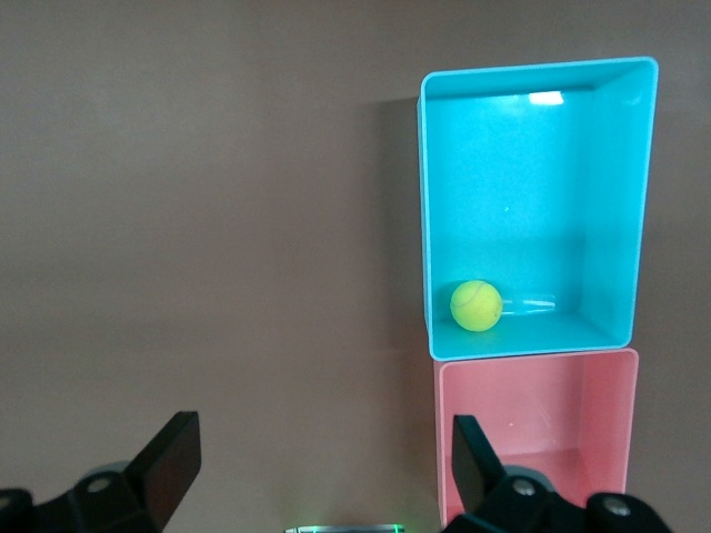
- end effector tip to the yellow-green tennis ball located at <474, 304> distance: 422mm.
